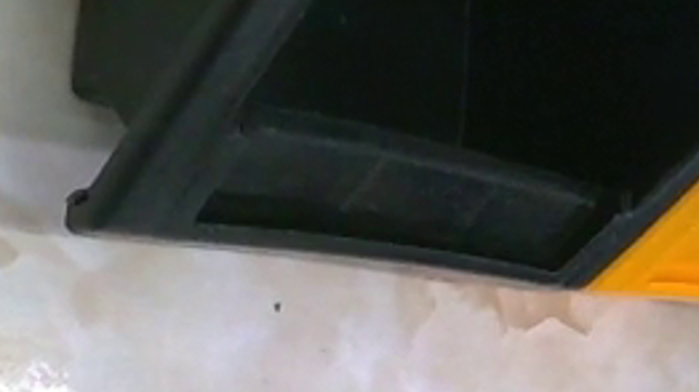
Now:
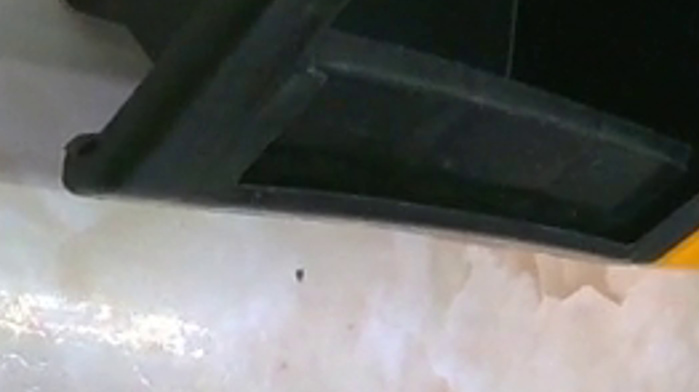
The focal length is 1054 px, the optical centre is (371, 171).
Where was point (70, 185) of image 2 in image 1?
[72, 228]
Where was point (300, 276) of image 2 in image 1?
[277, 307]
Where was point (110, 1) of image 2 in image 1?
[101, 90]
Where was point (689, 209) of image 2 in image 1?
[603, 240]
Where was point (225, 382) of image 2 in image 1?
out of view
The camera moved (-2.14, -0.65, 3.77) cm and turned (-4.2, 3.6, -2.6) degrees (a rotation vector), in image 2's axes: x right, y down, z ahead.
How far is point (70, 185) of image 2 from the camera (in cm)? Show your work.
In image 1: (72, 228)
Lens distortion: small
With the camera's turn undone = (72, 228) rotated by (4.2, -3.6, 2.6) degrees = (-1, 136)
Disparity in x = -1 - 70 = -71 px
Pixels from centre = -1 - 371 = -372 px
Depth = (focal length × move right - pixels from centre × move ahead) / disparity = (1054 × (-2.14) - (-372) × 3.77) / (-71) = (-2255.56 - (-1402.44)) / (-71) = -853.12 / (-71) = 12.0 cm
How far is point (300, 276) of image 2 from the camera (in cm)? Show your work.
In image 1: (277, 307)
Lens distortion: small
With the camera's turn undone = (277, 307) rotated by (4.2, -3.6, 2.6) degrees = (206, 224)
Disparity in x = 206 - 300 = -94 px
Pixels from centre = 206 - 371 = -165 px
Depth = (focal length × move right - pixels from centre × move ahead) / disparity = (1054 × (-2.14) - (-165) × 3.77) / (-94) = (-2255.56 - (-622.05)) / (-94) = -1633.51 / (-94) = 17.4 cm
